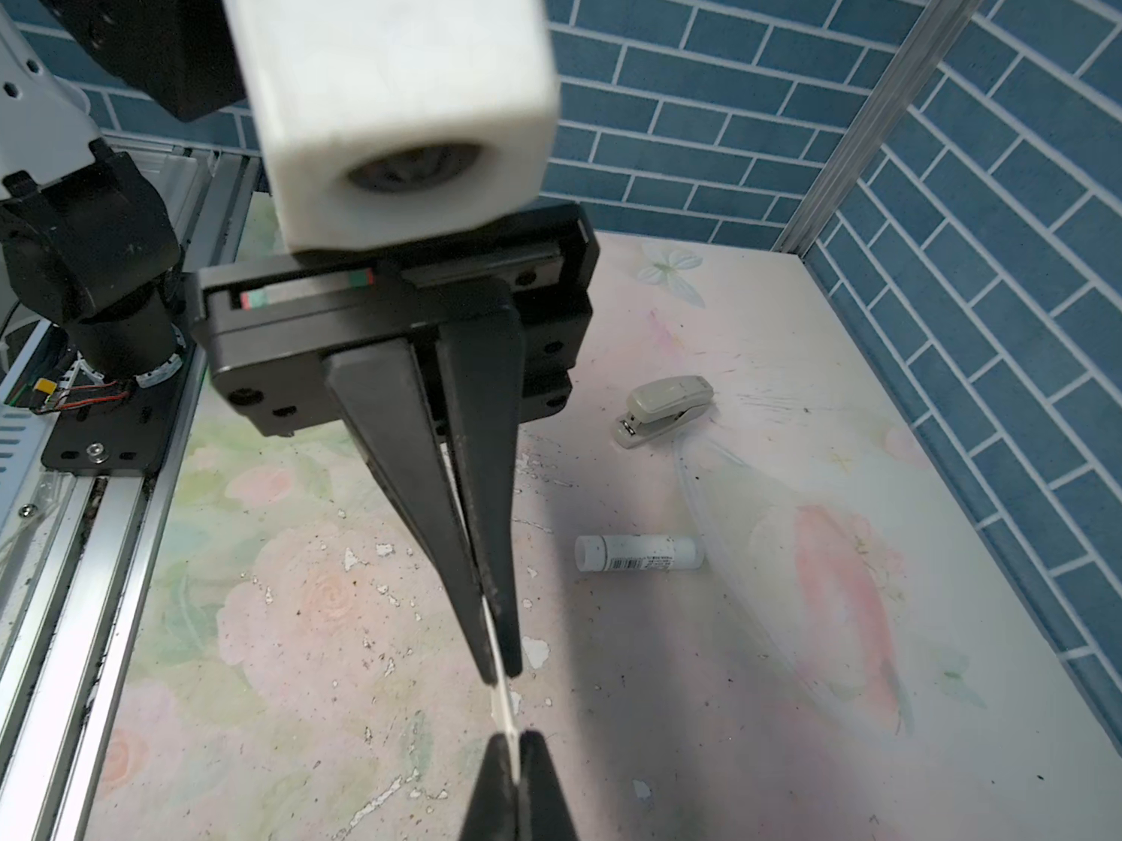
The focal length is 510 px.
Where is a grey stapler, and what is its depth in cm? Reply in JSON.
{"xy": [669, 402], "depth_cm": 44.3}
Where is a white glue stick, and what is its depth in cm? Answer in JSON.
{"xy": [604, 552], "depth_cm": 37.7}
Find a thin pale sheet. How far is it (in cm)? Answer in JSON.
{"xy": [815, 718], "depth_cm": 36.5}
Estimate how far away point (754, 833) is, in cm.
31.7
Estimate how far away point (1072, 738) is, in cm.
39.7
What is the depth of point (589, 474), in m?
0.441
